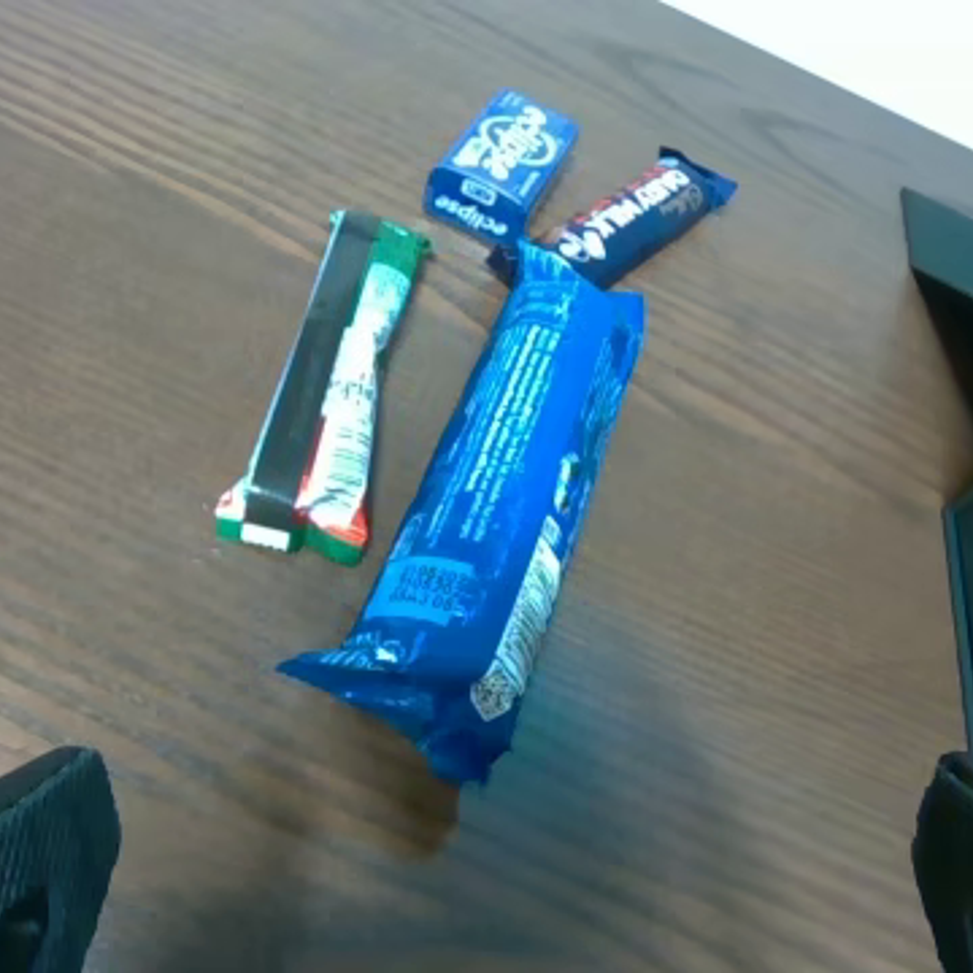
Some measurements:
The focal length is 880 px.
Which statement about distance from the camera is false: the long blue packet at <428, 666> is nearer or the small blue packet at <487, 185> is nearer? The small blue packet is nearer.
If they were exactly equal in size, which would fill more of the frame: the long blue packet at <428, 666> or the small blue packet at <487, 185>? The long blue packet.
